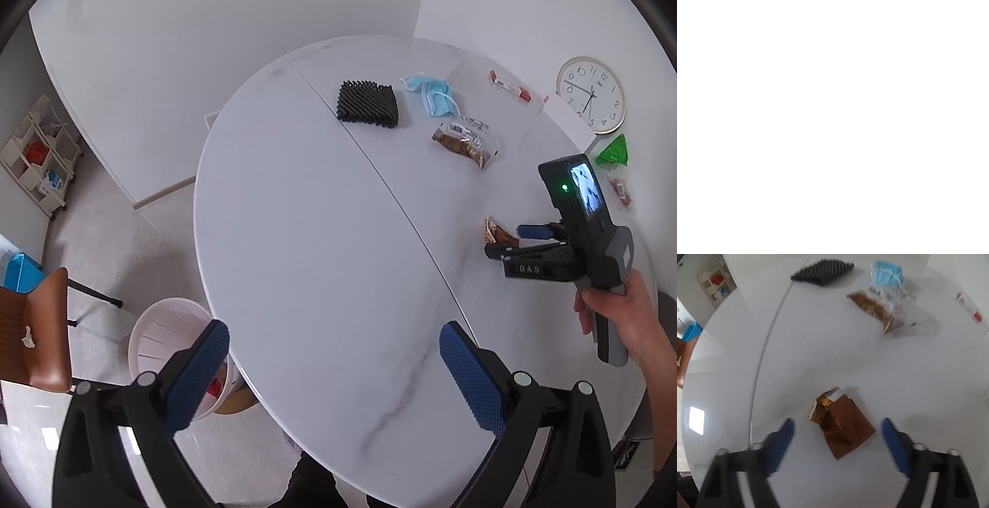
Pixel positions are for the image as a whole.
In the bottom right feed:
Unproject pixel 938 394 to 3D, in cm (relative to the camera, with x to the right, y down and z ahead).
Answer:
(14.9, 1.7, 14.6)

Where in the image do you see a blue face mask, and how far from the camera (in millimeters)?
(888, 274), 199 millimeters

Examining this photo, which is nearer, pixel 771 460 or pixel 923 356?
pixel 771 460

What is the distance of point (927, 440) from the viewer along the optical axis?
12.6cm

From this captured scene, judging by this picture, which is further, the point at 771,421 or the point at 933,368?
the point at 933,368

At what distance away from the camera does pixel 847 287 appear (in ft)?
0.722

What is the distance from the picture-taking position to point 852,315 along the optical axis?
0.618 ft

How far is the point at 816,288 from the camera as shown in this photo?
21.8cm

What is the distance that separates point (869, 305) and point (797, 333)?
0.395ft

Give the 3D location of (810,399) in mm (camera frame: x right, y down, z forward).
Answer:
(-25, 20, 146)

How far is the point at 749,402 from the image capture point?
14.4 cm

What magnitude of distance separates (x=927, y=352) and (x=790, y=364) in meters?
0.201

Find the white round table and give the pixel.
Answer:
(816,350)

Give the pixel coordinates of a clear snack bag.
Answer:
(881, 306)

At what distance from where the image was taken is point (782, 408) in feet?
0.467

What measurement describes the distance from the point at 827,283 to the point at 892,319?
16.2 centimetres

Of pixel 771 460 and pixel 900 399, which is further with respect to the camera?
pixel 900 399

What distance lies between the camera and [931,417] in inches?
5.32

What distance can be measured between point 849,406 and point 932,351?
0.549 feet

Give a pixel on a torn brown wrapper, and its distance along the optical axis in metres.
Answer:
(842, 426), 0.119 metres

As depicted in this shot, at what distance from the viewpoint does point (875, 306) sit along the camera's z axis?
178mm
